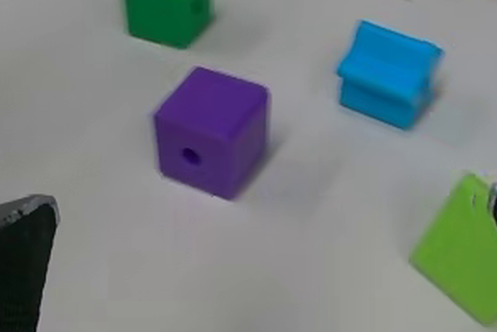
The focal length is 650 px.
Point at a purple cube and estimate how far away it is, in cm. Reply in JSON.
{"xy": [210, 124], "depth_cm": 20.3}
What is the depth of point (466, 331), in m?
0.175
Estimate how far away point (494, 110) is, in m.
0.249
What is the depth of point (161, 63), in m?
0.279
